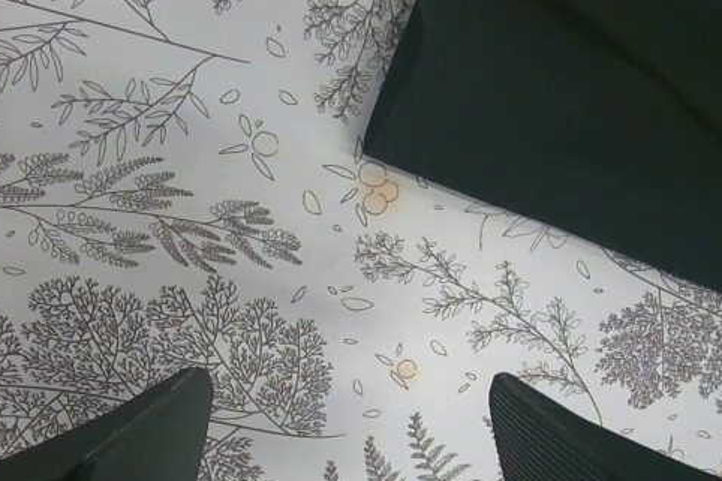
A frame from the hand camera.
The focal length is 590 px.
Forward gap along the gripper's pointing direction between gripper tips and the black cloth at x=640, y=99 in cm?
10.7
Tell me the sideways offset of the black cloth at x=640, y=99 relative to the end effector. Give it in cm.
right by 10.2
